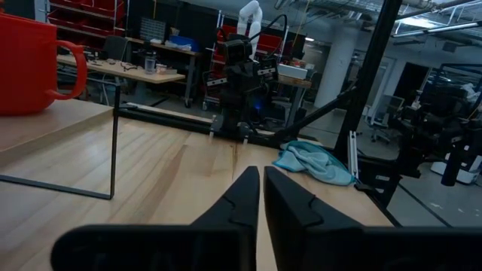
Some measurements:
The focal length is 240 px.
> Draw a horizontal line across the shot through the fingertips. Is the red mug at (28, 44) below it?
No.
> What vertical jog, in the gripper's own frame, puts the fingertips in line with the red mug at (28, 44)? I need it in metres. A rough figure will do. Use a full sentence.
For the arm to point straight at the red mug at (28, 44), its up/down shift in the tool frame is 0.06 m up.
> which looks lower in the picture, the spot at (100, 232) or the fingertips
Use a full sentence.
The spot at (100, 232) is lower in the picture.
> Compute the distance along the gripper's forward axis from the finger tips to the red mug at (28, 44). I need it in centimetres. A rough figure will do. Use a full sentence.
For the fingertips to be even with the red mug at (28, 44), the arm must advance 14 cm.
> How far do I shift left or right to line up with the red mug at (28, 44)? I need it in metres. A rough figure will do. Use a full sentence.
The TCP must translate sideways to align with the red mug at (28, 44), by 0.21 m left.
